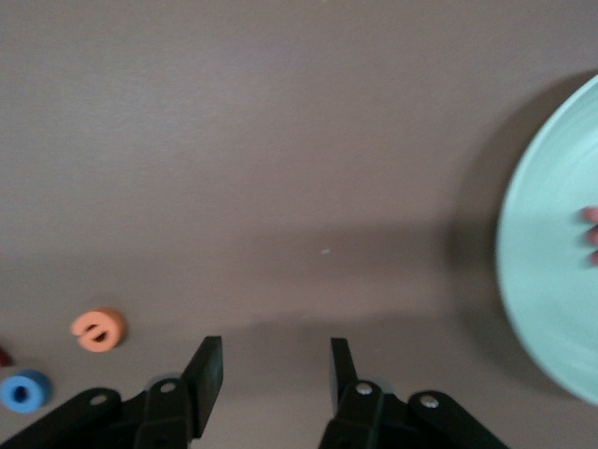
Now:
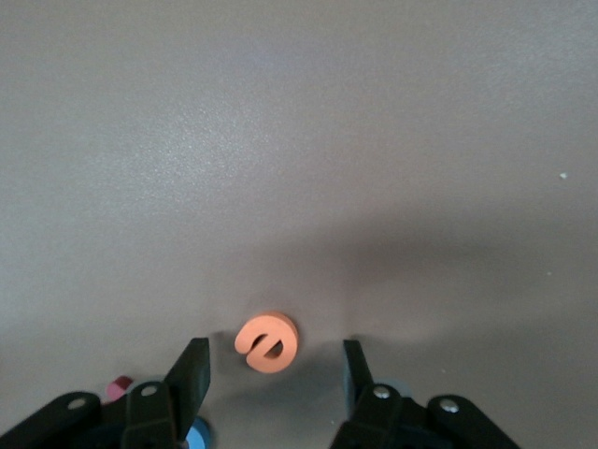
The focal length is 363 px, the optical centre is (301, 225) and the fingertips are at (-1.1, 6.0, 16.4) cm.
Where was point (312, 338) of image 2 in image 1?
[135, 327]
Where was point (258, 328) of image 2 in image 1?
[88, 320]
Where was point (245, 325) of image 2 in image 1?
[78, 318]
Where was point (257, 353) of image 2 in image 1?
[88, 337]
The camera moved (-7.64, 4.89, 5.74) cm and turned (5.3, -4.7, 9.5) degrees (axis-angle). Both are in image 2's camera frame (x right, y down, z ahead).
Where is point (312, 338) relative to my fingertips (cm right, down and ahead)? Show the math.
In image 1: (135, 327)
Lens distortion: small
With the camera's turn undone = (135, 327) rotated by (-5.3, 4.7, -9.5) degrees = (186, 384)
Parallax in x = 186 − 312 = -126 px
Pixels from centre = 186 − 301 = -115 px
Depth = (focal length × move right − pixels from centre × move ahead) / parallax = (363 × (-7.64) − (-115) × 5.74) / (-126) = (-2773.32 − (-660.1)) / (-126) = -2113.22 / (-126) = 16.8 cm
Right of the camera = (x − centre x) × depth / focal length = (312 − 301) × 16.8 / 363 = 0.5 cm
Down from the camera = (y − centre y) × depth / focal length = (338 − 225) × 16.8 / 363 = 5.2 cm
Offset = (right, down, depth) − fingertips = (0.5, 5.2, 16.8) − (-1.1, 6.0, 16.4) = (1.6, -0.8, 0.4) cm
Between the fingers? yes
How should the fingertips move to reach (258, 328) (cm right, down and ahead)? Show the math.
In image 1: (88, 320)
Lens distortion: small
With the camera's turn undone = (88, 320) rotated by (-5.3, 4.7, -9.5) degrees = (141, 383)
Parallax in x = 141 − 258 = -117 px
Pixels from centre = 141 − 301 = -160 px
Depth = (focal length × move right − pixels from centre × move ahead) / parallax = (363 × (-7.64) − (-160) × 5.74) / (-117) = (-2773.32 − (-918.4)) / (-117) = -1854.92 / (-117) = 15.9 cm
Right of the camera = (x − centre x) × depth / focal length = (258 − 301) × 15.9 / 363 = -1.9 cm
Down from the camera = (y − centre y) × depth / focal length = (328 − 225) × 15.9 / 363 = 4.5 cm
Offset = (right, down, depth) − fingertips = (-1.9, 4.5, 15.9) − (-1.1, 6.0, 16.4) = (-0.8, -1.5, -0.5) cm
Between the fingers? maybe
